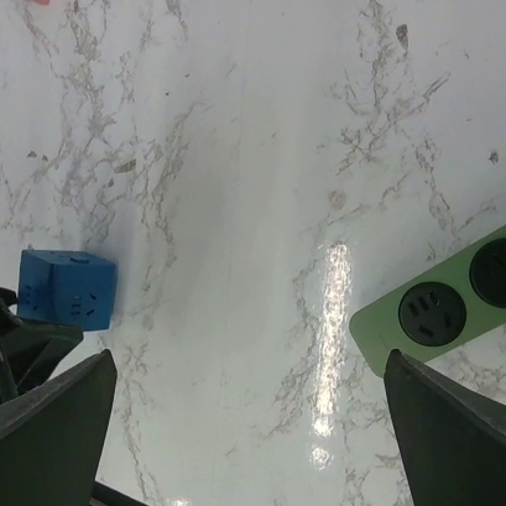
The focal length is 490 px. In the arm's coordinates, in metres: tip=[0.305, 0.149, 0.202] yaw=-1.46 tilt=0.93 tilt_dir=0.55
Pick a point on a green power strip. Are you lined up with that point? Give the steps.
Green power strip: pixel (376, 330)
Spot straight below the gripper: (384, 320)
Gap right in the picture: about -0.005 m
Gap up in the picture: about -0.007 m
Picture right, in the arm's axes = (cos(yaw), sin(yaw)) = (cos(-1.46), sin(-1.46)) = (0.111, -0.994)
Picture up, in the arm's axes = (-sin(yaw), cos(yaw)) = (0.994, 0.111)
Move = gap right * picture right + gap up * picture up = -0.005 * (0.111, -0.994) + (-0.007) * (0.994, 0.111) = (-0.008, 0.004) m
Goal = tip + move = (0.305, 0.149) + (-0.008, 0.004) = (0.297, 0.153) m
Distance to move = sqrt((-0.008)^2 + 0.004^2) = 0.009 m
Lined up (within 0.02 m)? 0.009 < 0.02, so yes
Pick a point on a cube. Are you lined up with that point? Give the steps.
Cube: pixel (66, 287)
Spot straight below the gripper: (384, 320)
Gap right in the picture: about -0.248 m
Gap up in the picture: about 0.017 m
Picture right, in the arm's axes = (cos(yaw), sin(yaw)) = (cos(-1.46), sin(-1.46)) = (0.111, -0.994)
Picture up, in the arm's axes = (-sin(yaw), cos(yaw)) = (0.994, 0.111)
Move = gap right * picture right + gap up * picture up = -0.248 * (0.111, -0.994) + 0.017 * (0.994, 0.111) = (-0.011, 0.248) m
Goal = tip + move = (0.305, 0.149) + (-0.011, 0.248) = (0.294, 0.397) m
Distance to move = sqrt((-0.011)^2 + 0.248^2) = 0.248 m
Lined up (within 0.02 m)? 0.248 >= 0.02, so no
